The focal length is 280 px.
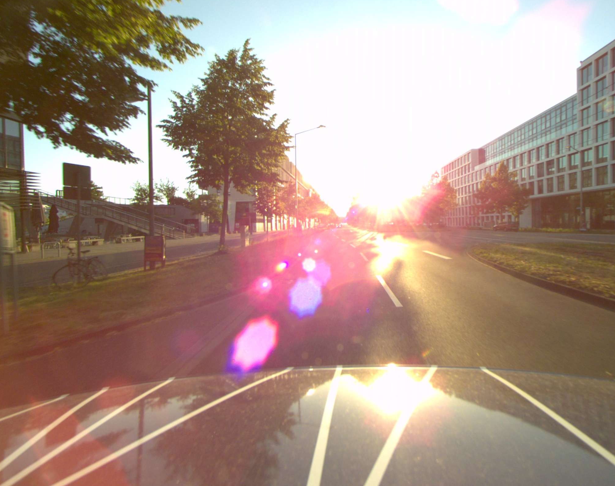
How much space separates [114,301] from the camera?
6442mm

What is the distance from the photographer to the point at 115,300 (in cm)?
656

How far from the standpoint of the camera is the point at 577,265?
7.41 metres

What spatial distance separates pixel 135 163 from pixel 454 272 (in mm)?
9619

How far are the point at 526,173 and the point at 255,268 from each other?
70.9 metres

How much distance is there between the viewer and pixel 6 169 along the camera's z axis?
1787 cm

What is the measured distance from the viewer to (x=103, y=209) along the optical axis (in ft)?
126

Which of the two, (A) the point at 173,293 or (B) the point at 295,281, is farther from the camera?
(B) the point at 295,281

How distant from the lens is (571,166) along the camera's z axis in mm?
43729

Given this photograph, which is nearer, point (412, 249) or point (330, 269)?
point (330, 269)

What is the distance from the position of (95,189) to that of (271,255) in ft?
265

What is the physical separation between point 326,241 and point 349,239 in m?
2.29

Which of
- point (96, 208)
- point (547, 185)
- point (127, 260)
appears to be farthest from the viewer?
point (547, 185)

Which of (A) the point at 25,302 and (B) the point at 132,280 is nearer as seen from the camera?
(A) the point at 25,302

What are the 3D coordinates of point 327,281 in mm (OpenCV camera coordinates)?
(639, 1107, 8184)

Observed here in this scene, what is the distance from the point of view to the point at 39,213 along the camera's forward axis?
23.3 m

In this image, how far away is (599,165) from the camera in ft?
124

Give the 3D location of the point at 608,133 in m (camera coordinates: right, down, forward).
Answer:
(45.26, -16.32, 35.97)

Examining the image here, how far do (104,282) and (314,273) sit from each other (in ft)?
19.7

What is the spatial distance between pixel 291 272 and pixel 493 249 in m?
9.05

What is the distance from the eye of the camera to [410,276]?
8.16 meters

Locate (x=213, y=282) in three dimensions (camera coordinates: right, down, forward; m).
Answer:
(-2.44, 1.03, 7.96)

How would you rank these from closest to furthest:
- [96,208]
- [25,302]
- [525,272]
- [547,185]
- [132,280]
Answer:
[525,272]
[25,302]
[132,280]
[96,208]
[547,185]
